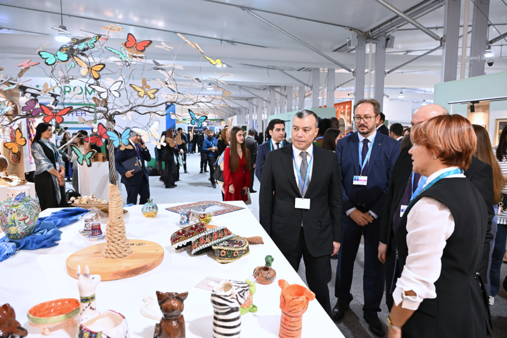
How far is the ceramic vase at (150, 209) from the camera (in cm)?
226.4
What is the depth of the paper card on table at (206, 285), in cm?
127.3
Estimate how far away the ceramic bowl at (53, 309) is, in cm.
95.5
